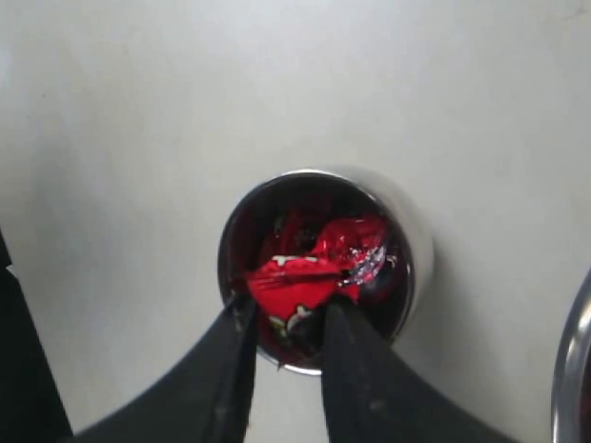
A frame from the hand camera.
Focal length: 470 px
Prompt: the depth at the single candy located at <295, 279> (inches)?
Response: 4.8 inches

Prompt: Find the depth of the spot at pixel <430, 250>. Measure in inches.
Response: 7.4 inches

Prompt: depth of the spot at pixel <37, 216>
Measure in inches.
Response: 11.3 inches

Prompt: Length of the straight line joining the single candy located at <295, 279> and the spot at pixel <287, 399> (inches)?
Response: 5.5 inches

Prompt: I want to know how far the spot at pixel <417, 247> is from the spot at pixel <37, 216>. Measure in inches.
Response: 9.3 inches

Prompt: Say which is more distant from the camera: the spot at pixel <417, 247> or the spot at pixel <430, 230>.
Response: The spot at pixel <430, 230>

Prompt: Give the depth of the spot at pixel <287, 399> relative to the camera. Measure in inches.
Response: 9.4 inches

